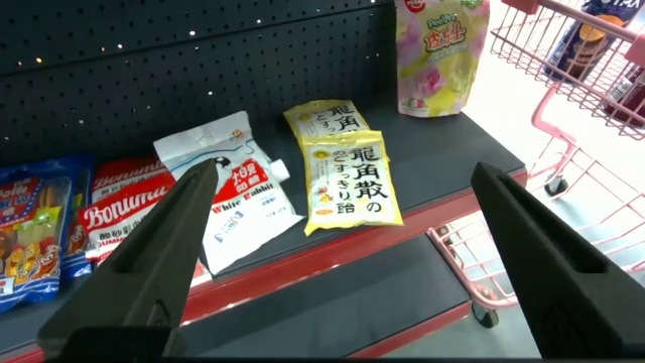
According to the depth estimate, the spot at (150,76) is 48.6 centimeters from the camera.
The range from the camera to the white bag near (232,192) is 44.7 centimeters.
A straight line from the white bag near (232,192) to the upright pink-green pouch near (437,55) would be 40.8 centimeters long.
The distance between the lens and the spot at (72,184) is 47.5 centimeters.
